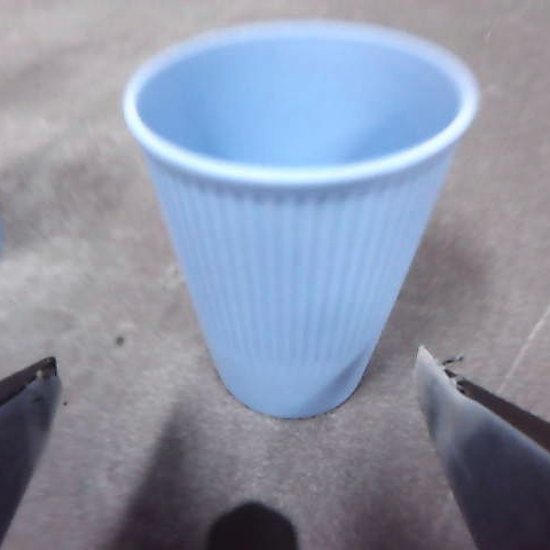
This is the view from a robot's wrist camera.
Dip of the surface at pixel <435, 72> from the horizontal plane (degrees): 70°
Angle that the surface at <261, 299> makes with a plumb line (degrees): 8°
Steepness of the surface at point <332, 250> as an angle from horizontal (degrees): 84°
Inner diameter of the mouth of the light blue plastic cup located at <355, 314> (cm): 7.4 cm
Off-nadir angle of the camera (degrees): 46°
